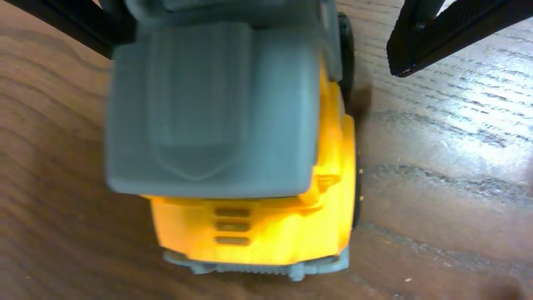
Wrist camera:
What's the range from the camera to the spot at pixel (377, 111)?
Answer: Estimated at 0.107 meters.
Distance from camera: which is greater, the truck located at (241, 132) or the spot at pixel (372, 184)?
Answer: The spot at pixel (372, 184) is farther.
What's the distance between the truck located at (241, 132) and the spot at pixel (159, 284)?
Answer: Roughly 0.093 meters in a straight line.
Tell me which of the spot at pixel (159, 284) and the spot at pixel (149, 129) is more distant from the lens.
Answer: Looks like the spot at pixel (159, 284).
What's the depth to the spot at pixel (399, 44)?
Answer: Looks like 0.091 meters.
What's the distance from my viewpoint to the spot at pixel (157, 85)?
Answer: 0.046 meters from the camera.
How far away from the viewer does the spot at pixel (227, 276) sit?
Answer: I'd estimate 0.103 meters.
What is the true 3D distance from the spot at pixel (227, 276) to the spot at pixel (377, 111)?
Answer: Approximately 0.087 meters.
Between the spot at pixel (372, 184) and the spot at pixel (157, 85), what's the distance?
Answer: Roughly 0.083 meters in a straight line.
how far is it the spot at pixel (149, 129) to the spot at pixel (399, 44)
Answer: ~0.085 meters
